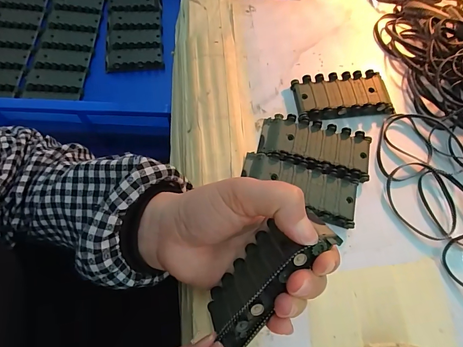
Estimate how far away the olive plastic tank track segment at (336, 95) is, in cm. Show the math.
Edge pixels: (294, 99), (387, 91)
Physical size ≈ 9.1 cm
Size in pixels = √((387 - 294)² + (99 - 91)²) = 93 px
Focal length ≈ 310 px
Depth = focal length · physical size / size in pixels = 310 · 9.1 / 93 = 30.3 cm
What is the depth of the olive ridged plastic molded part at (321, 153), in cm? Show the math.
Edge pixels: (261, 132), (369, 159)
Physical size ≈ 10.0 cm
Size in pixels = √((369 - 261)² + (159 - 132)²) = 111 px
Depth = focal length · physical size / size in pixels = 310 · 10.0 / 111 = 27.9 cm
